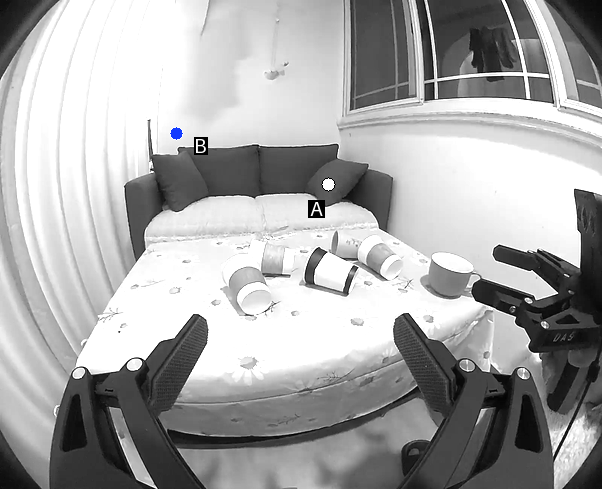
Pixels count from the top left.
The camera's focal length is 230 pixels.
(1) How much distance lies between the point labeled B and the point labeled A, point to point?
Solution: 112.4 centimeters
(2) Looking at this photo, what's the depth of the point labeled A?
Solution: 124.2 centimeters
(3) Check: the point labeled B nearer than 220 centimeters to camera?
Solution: yep
